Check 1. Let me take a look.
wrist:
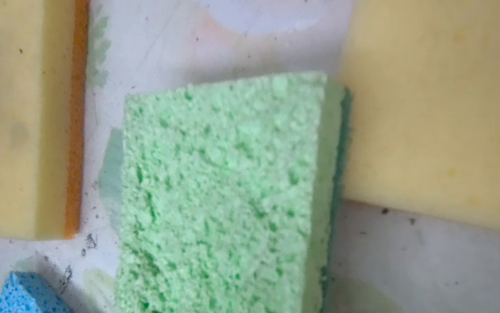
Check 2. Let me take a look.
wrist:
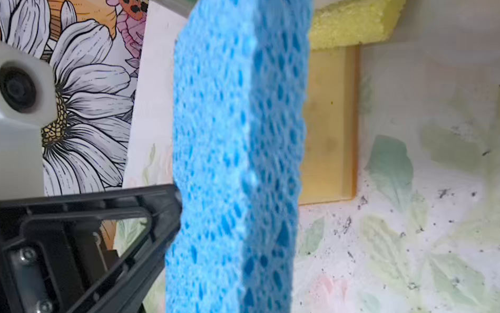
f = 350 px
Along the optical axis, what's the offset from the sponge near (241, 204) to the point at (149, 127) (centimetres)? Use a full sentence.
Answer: From the camera, the point at (149, 127) is more distant than the sponge near (241, 204) by 49.1 centimetres.
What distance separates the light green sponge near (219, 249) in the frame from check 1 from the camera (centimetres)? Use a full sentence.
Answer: The range from the camera to the light green sponge near (219, 249) in the frame from check 1 is 8.7 centimetres.
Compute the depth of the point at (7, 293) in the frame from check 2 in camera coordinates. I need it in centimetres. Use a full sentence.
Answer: Measured from the camera, the point at (7, 293) in the frame from check 2 is 13.4 centimetres away.
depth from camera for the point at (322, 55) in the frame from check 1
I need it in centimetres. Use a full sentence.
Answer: The depth of the point at (322, 55) in the frame from check 1 is 11.8 centimetres.
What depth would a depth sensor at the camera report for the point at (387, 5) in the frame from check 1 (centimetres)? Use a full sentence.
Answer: The z-distance from the camera to the point at (387, 5) in the frame from check 1 is 9.2 centimetres.
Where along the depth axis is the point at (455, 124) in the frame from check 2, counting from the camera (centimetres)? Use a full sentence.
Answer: From where the picture was taken, the point at (455, 124) in the frame from check 2 is about 22.1 centimetres away.
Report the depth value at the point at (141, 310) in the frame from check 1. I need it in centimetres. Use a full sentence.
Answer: Along the camera's viewing axis, the point at (141, 310) in the frame from check 1 is 10.3 centimetres out.
